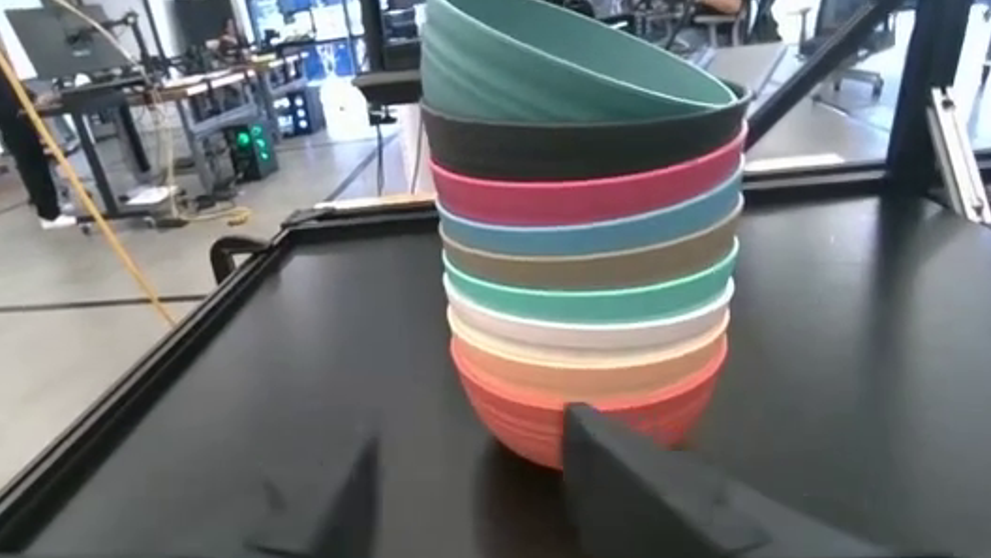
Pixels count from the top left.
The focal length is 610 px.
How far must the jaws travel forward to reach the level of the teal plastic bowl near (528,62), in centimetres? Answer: 14.6 centimetres.
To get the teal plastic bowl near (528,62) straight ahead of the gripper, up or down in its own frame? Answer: You'd move up.
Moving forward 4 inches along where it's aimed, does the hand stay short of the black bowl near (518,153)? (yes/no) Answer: yes
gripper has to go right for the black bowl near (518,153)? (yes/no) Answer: yes
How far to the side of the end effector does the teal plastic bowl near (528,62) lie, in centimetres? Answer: About 3.0 centimetres to the right, I think.
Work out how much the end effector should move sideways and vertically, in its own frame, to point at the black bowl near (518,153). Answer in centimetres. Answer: You'd move 2.9 centimetres to the right and 3.9 centimetres up.
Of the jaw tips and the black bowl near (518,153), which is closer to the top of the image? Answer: The black bowl near (518,153) is nearer the top of the image than the jaw tips.
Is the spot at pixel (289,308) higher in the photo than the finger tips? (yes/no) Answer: Yes.
